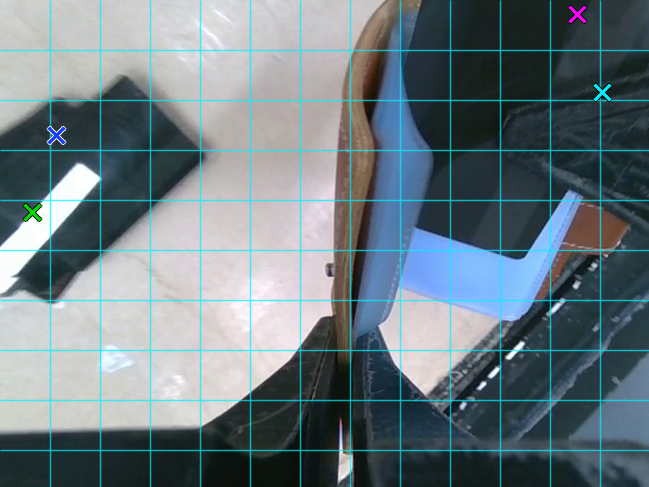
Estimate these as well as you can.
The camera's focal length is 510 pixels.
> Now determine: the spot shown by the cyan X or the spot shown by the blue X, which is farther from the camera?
The spot shown by the blue X
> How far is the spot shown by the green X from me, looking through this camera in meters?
About 0.252 metres
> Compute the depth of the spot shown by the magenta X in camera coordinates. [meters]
About 0.105 metres
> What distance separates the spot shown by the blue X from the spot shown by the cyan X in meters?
About 0.231 metres
